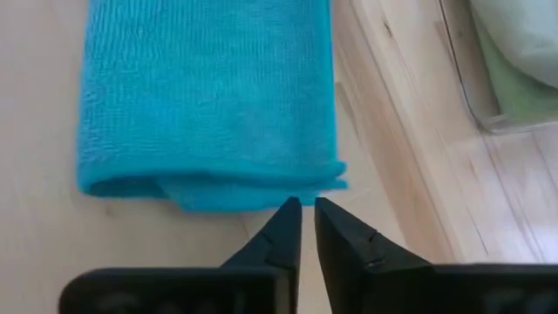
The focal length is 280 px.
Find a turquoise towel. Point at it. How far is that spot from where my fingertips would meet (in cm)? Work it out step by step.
Where the fingertips would meet: at (308, 206), depth ~ 10.9 cm
Turquoise towel: at (206, 130), depth ~ 13.4 cm
Ahead = object depth - fingertip depth = 13.4 - 10.9 = 2.5 cm
Right of the fingertips ~ -4.6 cm
Down from the fingertips ~ -3.2 cm
Straight-line distance = sqrt(ahead**2 + right**2 + down**2) = sqrt(2.5**2 + (-4.6)**2 + (-3.2)**2) = 6.1 cm
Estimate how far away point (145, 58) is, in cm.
13.1
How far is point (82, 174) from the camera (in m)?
0.113
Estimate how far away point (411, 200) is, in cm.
18.4
